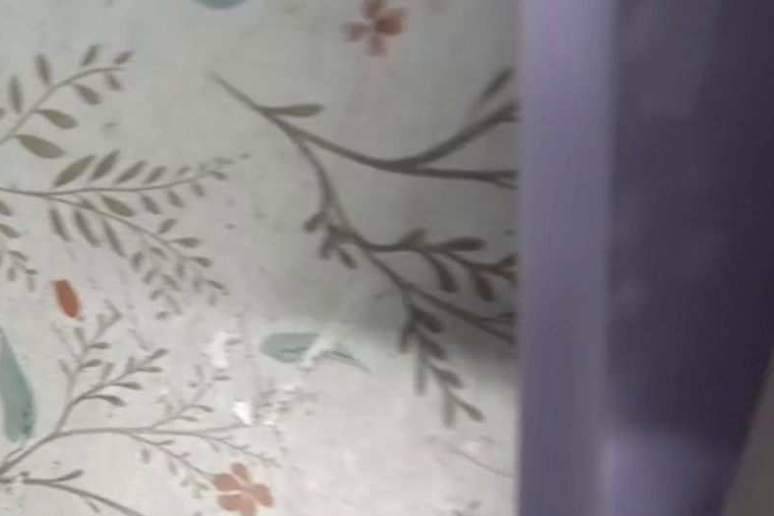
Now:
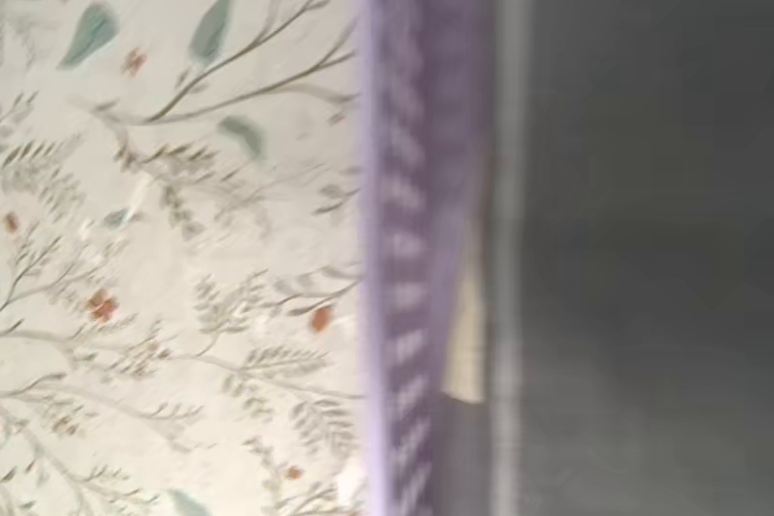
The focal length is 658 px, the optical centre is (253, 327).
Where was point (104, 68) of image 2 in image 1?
[304, 23]
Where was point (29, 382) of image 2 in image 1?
out of view
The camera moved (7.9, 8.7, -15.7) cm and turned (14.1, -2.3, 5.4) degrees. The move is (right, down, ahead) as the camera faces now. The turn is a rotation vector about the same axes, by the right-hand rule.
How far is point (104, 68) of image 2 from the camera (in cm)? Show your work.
Match in image 1: (304, 23)
Lens distortion: small, but non-square pixels can throw off triangulation
Depth ≈ 30.2 cm
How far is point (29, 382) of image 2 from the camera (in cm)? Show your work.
Match in image 1: out of view, so can't triangulate
Depth ≈ 32.2 cm
